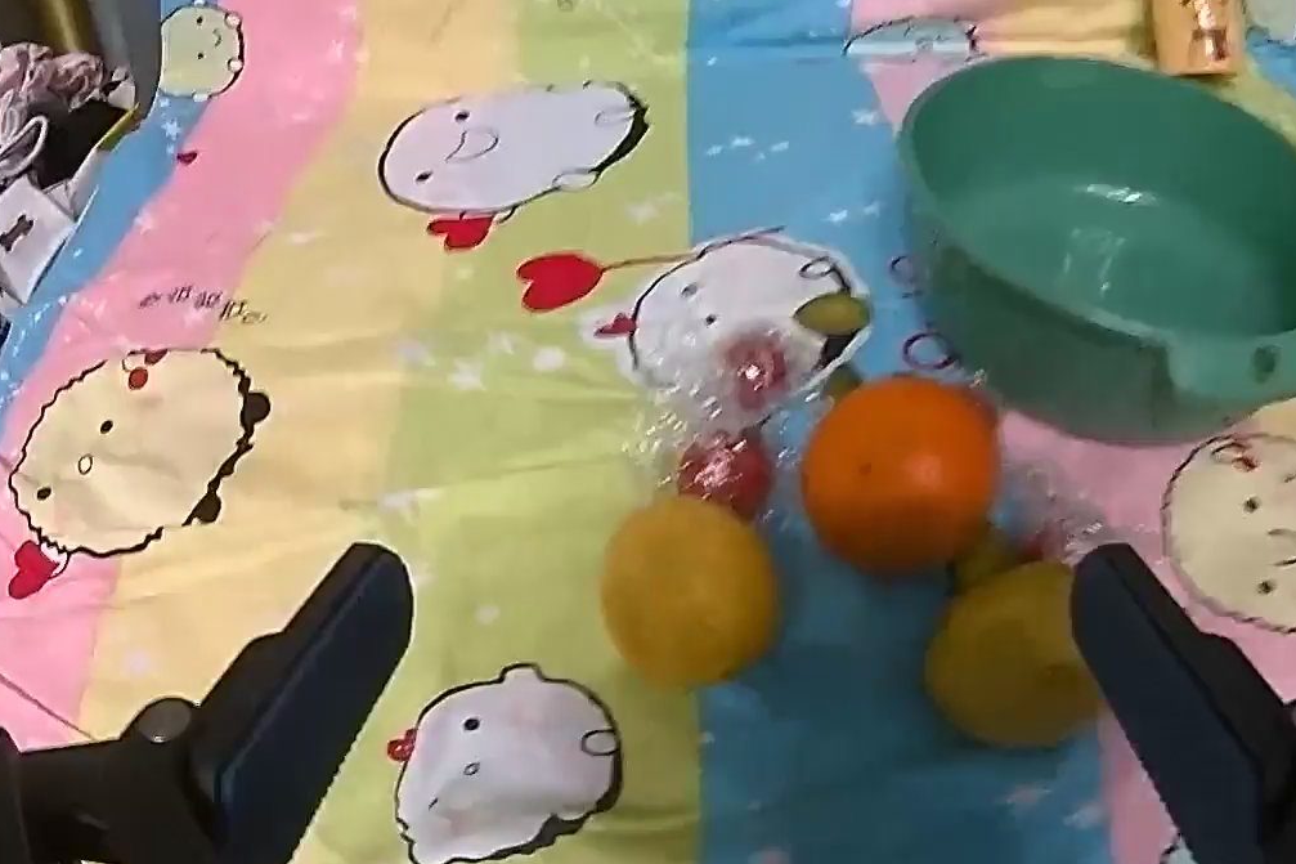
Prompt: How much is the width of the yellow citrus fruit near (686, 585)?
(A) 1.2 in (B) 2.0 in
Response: B

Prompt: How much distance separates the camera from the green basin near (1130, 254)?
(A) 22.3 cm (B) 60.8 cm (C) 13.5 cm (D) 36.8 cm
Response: D

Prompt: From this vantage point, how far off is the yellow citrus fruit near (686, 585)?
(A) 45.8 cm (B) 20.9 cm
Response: B

